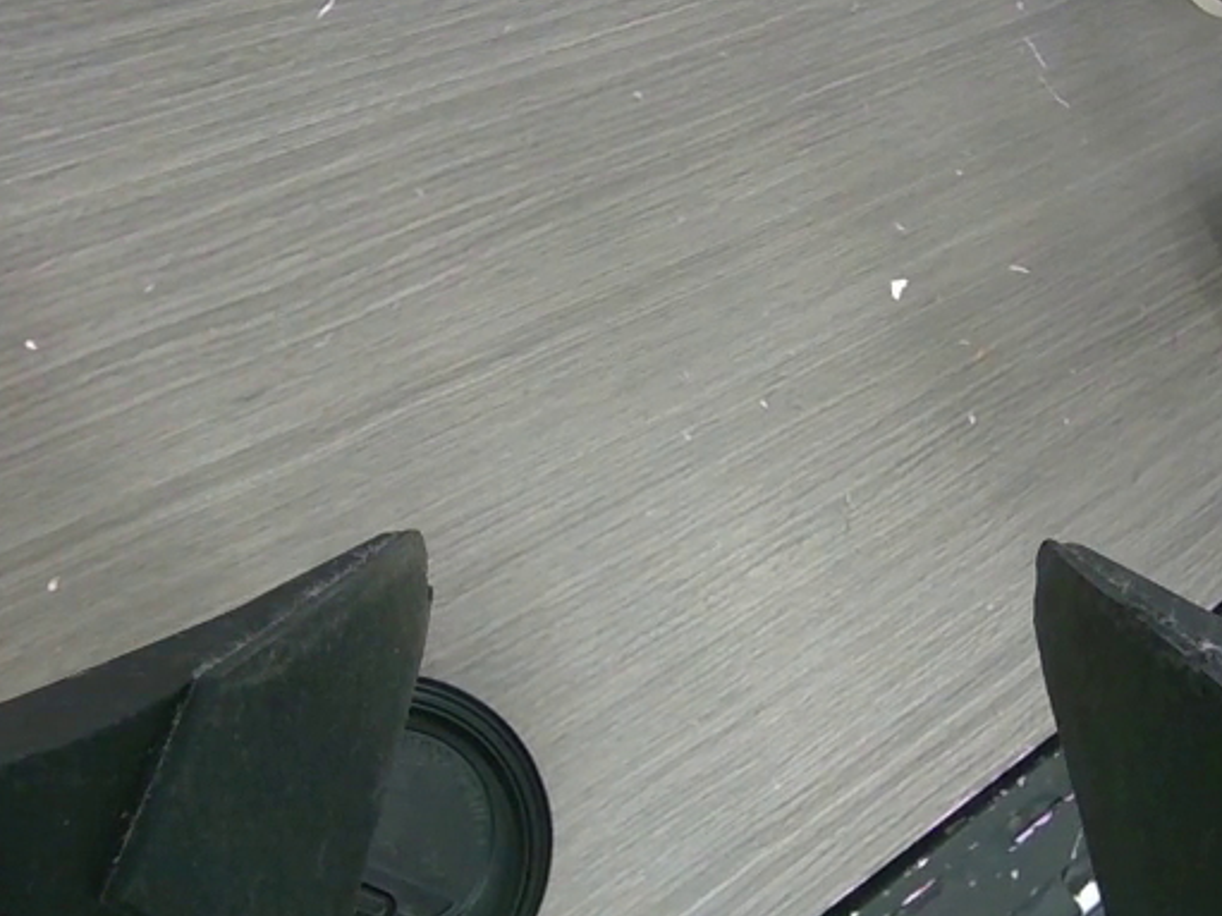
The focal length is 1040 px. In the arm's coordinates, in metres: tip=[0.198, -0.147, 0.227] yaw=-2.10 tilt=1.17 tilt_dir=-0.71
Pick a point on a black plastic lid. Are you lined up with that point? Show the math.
Black plastic lid: at (453, 886)
Spot straight below the gripper: (492, 643)
Error right in the picture ≈ -0.015 m
Error up in the picture ≈ -0.067 m
Picture right, in the arm's axes = (cos(yaw), sin(yaw)) = (cos(-2.10), sin(-2.10)) = (-0.505, -0.863)
Picture up, in the arm's axes = (-sin(yaw), cos(yaw)) = (0.863, -0.505)
Move = error right · picture right + error up · picture up = -0.015 · (-0.505, -0.863) + (-0.067) · (0.863, -0.505) = (-0.050, 0.047) m
Goal = tip + move = (0.198, -0.147) + (-0.050, 0.047) = (0.148, -0.100) m
Length of the move = √((-0.050)² + 0.047²) = 0.069 m
Lined up (within 0.02 m)? 0.069 ≥ 0.02, so no
